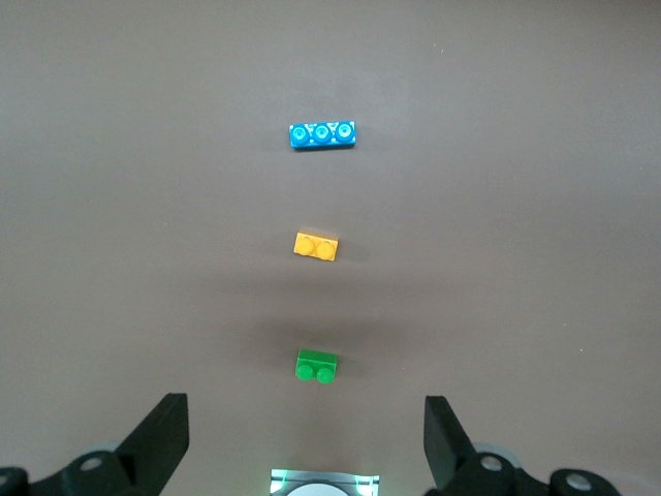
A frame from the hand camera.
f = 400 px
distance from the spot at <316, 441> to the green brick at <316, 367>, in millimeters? I'd say 172 mm.
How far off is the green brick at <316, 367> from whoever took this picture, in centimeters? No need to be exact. Somewhere near 63 cm.
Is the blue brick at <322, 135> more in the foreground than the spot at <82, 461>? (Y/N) N
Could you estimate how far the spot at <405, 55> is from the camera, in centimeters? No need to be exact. Estimated at 58 cm.
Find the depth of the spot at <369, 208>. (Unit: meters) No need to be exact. Close to 0.63 m.
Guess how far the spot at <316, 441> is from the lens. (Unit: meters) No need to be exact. Approximately 0.71 m.
